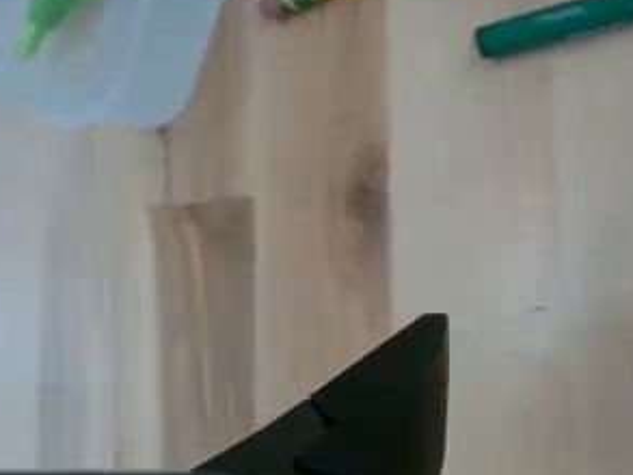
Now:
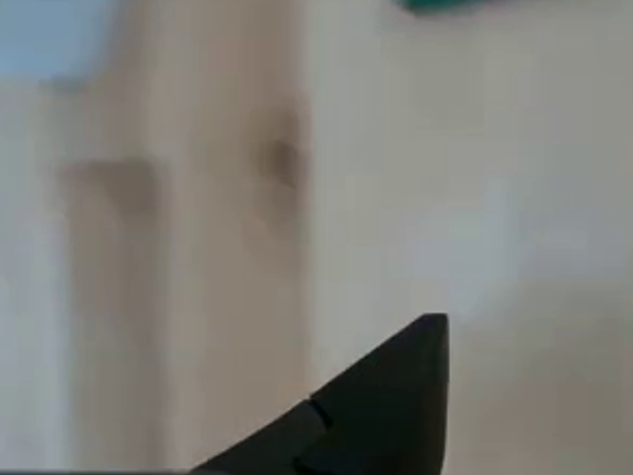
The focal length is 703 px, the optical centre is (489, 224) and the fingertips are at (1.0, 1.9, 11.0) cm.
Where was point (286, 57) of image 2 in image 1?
[368, 100]
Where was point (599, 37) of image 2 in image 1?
out of view
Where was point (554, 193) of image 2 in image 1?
[629, 224]
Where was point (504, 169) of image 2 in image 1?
[580, 203]
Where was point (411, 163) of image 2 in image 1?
[489, 199]
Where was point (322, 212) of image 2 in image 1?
[398, 244]
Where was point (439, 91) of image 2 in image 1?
[517, 131]
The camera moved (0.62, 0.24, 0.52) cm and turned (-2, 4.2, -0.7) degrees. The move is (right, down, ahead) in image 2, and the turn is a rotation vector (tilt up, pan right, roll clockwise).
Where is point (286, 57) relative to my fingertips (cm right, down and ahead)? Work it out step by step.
Match in image 1: (368, 100)
Lens distortion: small
With the camera's turn undone = (368, 100) rotated by (2, -4.2, 0.7) degrees = (315, 71)
Disparity in x = 315 - 286 = 29 px
Pixels from centre = 315 - 489 = -174 px
Depth = (focal length × move right - pixels from centre × move ahead) / disparity = (703 × 0.62 - (-174) × 0.52) / 29 = (435.86 - (-90.48)) / 29 = 526.34 / 29 = 18.1 cm
Right of the camera = (x - centre x) × depth / focal length = (286 - 489) × 18.1 / 703 = -5.2 cm
Down from the camera = (y - centre y) × depth / focal length = (57 - 224) × 18.1 / 703 = -4.3 cm
Offset = (right, down, depth) - fingertips = (-5.2, -4.3, 18.1) - (1.0, 1.9, 11.0) = (-6.2, -6.2, 7.1) cm
If I closed now, would that point be between the fingertips? no
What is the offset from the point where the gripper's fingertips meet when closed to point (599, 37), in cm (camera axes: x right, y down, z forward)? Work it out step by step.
Match in image 1: out of view, so can't triangulate
Depth by eye ≈ 15.1 cm
Right of the camera = (x - centre x) × depth / focal length = (599 - 489) × 15.1 / 703 = 2.4 cm
Down from the camera = (y - centre y) × depth / focal length = (37 - 224) × 15.1 / 703 = -4.0 cm
Offset = (right, down, depth) - fingertips = (2.4, -4.0, 15.1) - (1.0, 1.9, 11.0) = (1.4, -5.9, 4.1) cm
If I closed now, would that point be between the fingertips? no
